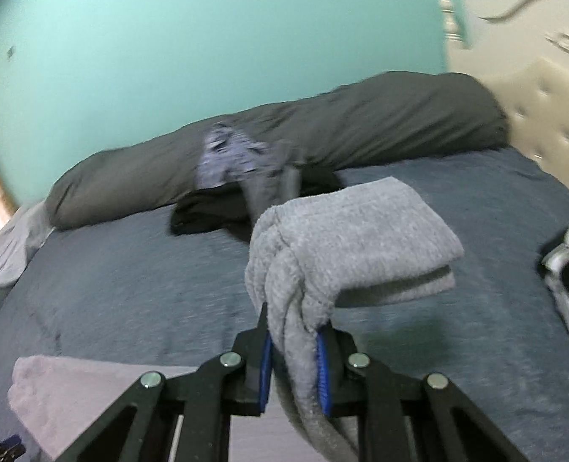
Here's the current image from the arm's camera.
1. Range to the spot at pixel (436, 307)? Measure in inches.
12.3 inches
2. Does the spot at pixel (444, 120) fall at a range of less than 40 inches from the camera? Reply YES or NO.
YES
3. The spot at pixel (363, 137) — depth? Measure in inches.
24.2 inches
